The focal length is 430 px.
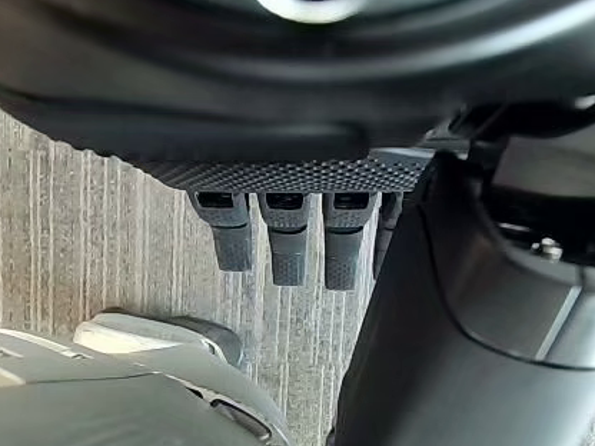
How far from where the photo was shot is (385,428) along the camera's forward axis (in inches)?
2.54

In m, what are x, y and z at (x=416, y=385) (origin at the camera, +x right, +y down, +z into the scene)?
(0.017, 0.023, 0.059)

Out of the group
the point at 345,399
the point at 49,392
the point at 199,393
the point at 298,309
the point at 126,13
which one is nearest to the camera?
the point at 126,13

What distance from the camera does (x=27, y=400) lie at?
0.347 feet

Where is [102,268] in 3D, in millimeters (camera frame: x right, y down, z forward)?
(-280, 66, 634)

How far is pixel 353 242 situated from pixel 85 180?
57.1 centimetres

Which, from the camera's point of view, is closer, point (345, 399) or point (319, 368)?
point (345, 399)

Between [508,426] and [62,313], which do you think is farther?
[62,313]

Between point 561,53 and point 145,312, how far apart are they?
654mm

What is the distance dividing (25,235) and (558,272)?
0.717m

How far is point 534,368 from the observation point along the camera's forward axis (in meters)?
0.051

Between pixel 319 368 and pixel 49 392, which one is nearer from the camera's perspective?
pixel 49 392

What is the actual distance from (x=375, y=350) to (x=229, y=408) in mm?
142

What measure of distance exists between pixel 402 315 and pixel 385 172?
3.9cm

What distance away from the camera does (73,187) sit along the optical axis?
63.5 centimetres

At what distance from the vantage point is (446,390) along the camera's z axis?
5.6 centimetres

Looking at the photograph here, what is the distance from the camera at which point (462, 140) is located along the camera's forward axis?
2.25 inches

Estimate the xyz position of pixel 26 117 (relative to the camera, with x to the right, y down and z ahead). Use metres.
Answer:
(-0.036, -0.014, 0.061)

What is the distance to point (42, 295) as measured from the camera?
2.075 ft

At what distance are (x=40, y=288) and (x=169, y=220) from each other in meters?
0.205

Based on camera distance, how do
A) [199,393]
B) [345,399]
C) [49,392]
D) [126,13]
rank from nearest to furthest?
[126,13] < [345,399] < [49,392] < [199,393]

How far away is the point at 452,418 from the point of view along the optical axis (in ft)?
0.187

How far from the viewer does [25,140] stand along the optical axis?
0.634 m
